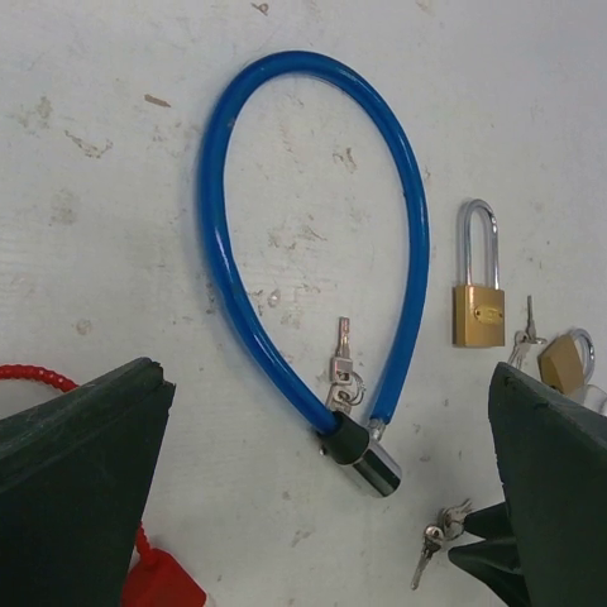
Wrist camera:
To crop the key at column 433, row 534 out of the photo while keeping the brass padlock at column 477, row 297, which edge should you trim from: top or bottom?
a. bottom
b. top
a.
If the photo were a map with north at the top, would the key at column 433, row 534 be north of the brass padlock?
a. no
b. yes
a.
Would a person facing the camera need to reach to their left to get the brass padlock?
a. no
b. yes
b.
